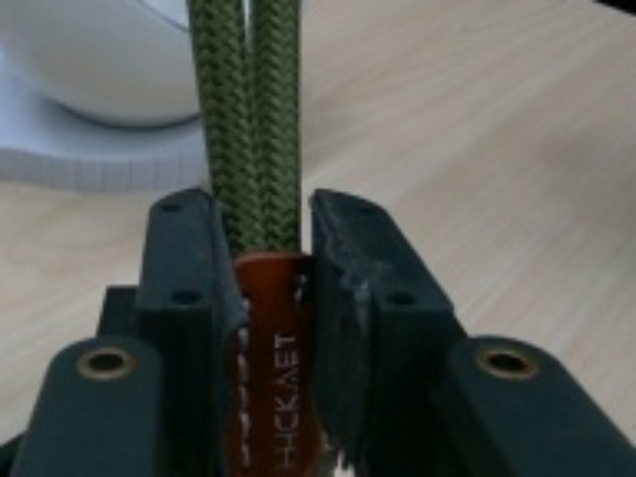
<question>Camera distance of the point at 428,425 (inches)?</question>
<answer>3.1 in.</answer>
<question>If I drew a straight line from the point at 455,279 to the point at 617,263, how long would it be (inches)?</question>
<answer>It comes to 2.9 in.</answer>
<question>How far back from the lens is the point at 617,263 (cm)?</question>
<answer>The camera is 30.6 cm from the point at 617,263.</answer>
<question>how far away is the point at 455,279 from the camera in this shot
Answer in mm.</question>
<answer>Approximately 277 mm.</answer>
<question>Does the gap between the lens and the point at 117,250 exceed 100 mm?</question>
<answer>Yes.</answer>
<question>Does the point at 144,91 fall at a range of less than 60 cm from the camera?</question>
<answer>Yes.</answer>
